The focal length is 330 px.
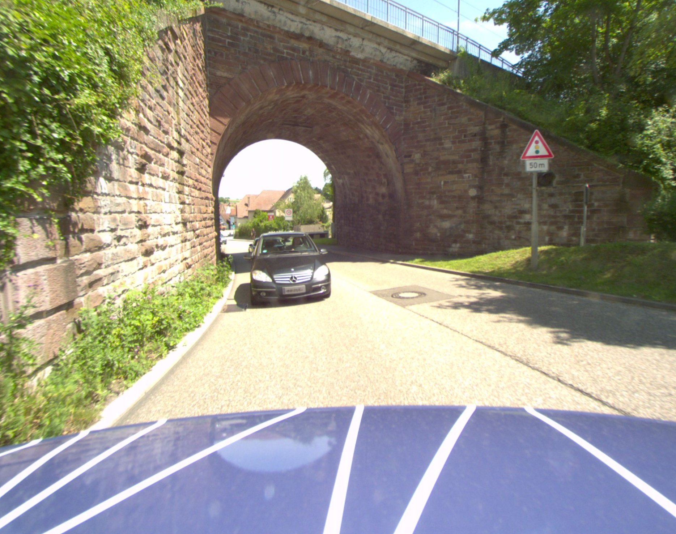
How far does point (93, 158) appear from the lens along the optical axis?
303 centimetres

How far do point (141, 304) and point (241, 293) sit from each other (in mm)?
5467

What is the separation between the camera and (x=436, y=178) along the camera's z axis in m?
13.6

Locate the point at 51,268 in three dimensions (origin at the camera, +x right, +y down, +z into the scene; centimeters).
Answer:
(-250, 0, 310)

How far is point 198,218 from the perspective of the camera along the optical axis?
878 centimetres

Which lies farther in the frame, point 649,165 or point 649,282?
point 649,165

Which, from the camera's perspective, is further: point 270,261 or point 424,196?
point 424,196

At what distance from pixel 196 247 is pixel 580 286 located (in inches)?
359

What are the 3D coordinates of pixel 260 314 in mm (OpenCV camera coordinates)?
(-1603, 981, 7219)

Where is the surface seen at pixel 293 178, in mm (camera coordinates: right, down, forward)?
(-6374, -13102, 48221)

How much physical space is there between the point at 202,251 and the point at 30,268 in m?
6.73

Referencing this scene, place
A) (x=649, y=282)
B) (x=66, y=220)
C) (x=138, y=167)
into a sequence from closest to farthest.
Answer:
(x=66, y=220) → (x=138, y=167) → (x=649, y=282)

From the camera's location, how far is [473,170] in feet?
41.5

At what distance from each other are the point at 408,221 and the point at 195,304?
1067cm

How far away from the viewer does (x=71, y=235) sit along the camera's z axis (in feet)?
11.1

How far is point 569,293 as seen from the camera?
6.63 metres

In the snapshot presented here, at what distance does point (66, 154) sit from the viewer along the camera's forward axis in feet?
9.12

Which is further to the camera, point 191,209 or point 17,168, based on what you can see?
point 191,209

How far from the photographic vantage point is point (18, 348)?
259 cm

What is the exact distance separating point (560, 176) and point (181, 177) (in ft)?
39.1

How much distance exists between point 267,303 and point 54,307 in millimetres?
4068

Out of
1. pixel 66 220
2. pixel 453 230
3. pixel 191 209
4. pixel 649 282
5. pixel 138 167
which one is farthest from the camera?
pixel 453 230

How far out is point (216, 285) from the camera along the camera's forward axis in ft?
31.1
